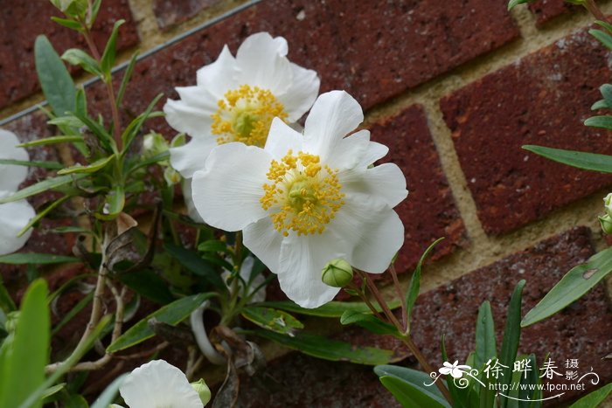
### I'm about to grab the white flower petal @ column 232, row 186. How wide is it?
1.3 inches

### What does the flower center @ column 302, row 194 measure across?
1.2 inches

